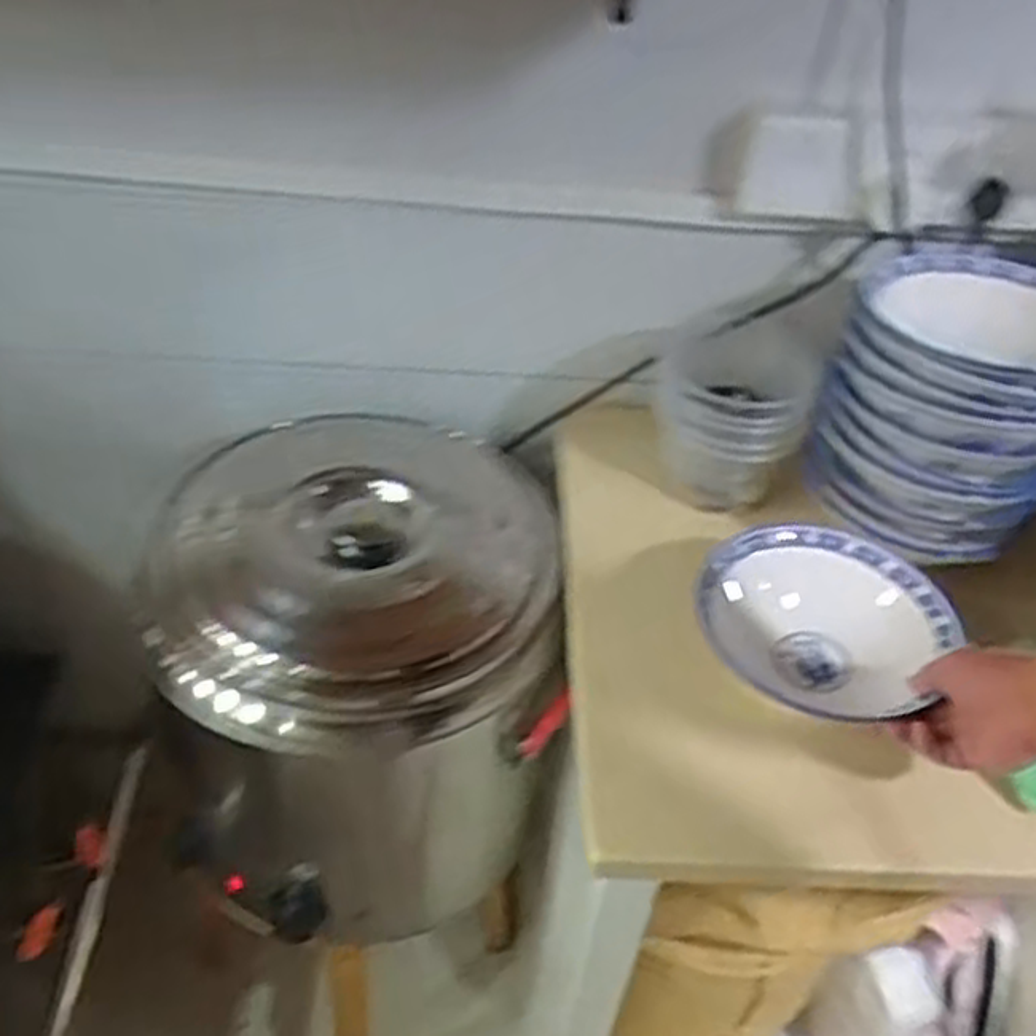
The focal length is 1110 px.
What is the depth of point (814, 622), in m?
0.833
